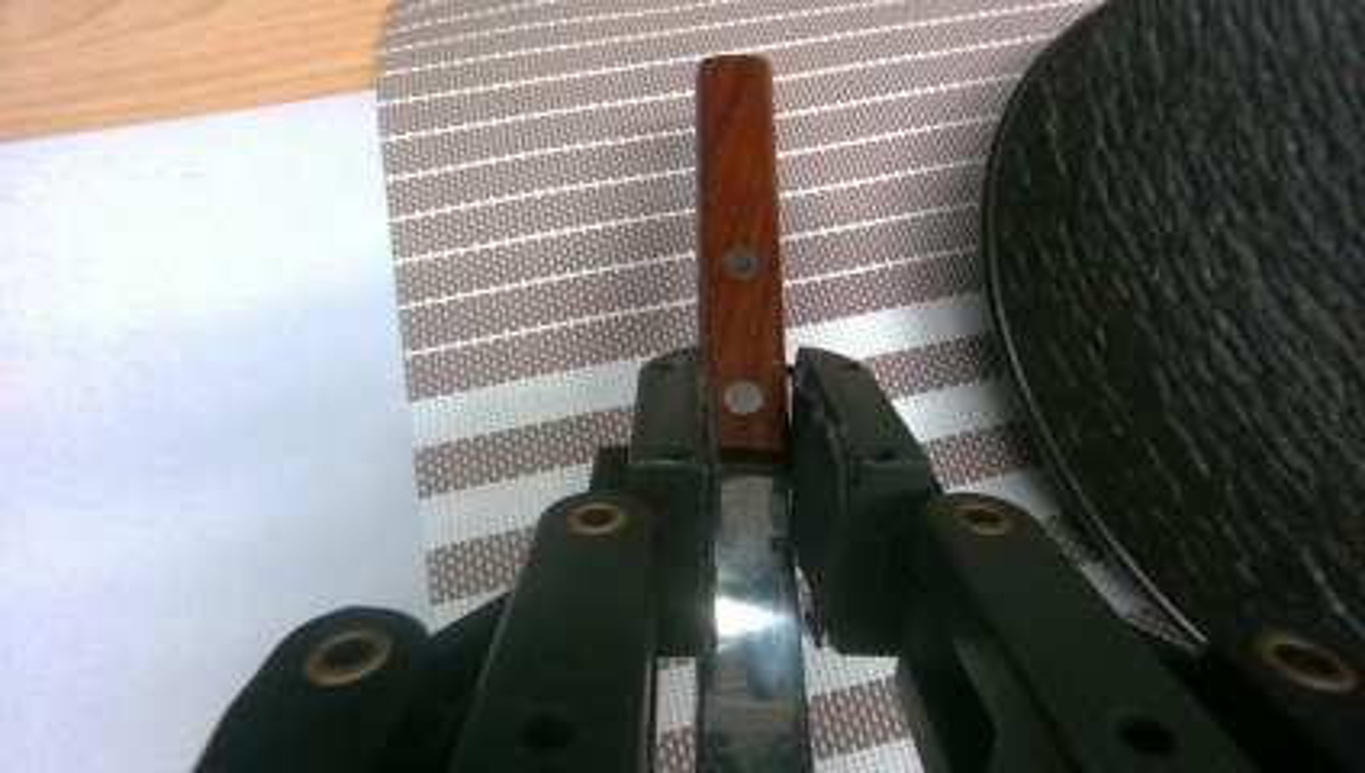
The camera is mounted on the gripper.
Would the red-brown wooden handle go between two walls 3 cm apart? Yes
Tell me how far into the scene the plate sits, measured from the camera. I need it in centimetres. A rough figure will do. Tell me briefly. About 16 cm from the camera.
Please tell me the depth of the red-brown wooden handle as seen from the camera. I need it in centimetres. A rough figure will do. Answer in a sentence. I'd estimate 12 cm.
